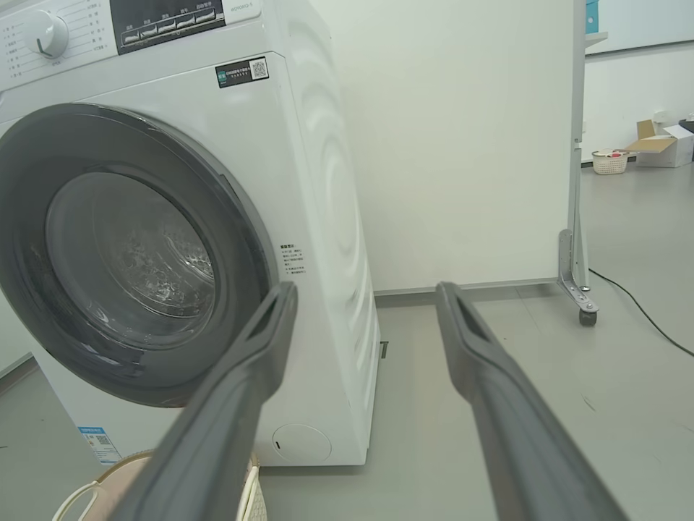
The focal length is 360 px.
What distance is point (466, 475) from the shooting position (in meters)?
0.609

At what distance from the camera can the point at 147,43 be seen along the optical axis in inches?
14.75

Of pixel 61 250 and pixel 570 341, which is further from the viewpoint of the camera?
pixel 570 341

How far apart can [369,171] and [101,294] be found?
2.382 feet

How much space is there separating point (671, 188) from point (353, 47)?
2.004 metres

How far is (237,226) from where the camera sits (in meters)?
0.409

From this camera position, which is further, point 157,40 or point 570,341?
point 570,341

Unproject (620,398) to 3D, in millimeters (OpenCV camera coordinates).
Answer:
(545, 275, 691)

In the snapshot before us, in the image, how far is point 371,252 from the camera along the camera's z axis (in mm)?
1127

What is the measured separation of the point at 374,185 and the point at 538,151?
45.0 centimetres

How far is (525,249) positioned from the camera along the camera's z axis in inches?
41.71

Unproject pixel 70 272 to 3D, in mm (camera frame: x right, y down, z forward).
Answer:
(-387, 17, 490)

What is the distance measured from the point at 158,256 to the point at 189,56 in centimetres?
27.9

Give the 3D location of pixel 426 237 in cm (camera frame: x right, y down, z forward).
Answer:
(24.1, -7.0, 108.6)

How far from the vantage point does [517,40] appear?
83.6 centimetres

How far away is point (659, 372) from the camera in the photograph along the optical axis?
28.71 inches

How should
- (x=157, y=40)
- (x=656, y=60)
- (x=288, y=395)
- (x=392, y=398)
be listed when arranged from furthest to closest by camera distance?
(x=656, y=60) > (x=392, y=398) > (x=288, y=395) > (x=157, y=40)

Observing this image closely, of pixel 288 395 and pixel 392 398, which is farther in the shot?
pixel 392 398

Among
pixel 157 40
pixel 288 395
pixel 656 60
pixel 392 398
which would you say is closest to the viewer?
pixel 157 40

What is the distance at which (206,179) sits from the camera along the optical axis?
1.256 feet

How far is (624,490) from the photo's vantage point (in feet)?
1.732

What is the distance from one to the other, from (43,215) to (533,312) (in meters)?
1.123

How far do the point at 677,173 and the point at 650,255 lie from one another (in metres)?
1.463
